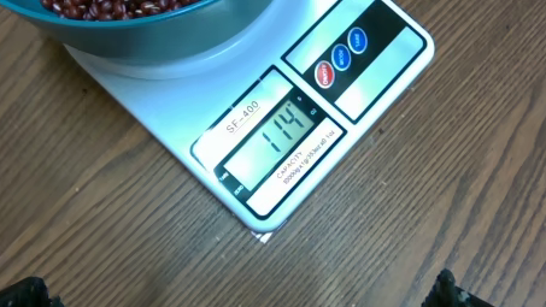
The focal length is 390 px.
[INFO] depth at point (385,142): 23.2 centimeters
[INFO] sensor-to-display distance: 21.3 centimeters
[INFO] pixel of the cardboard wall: not visible
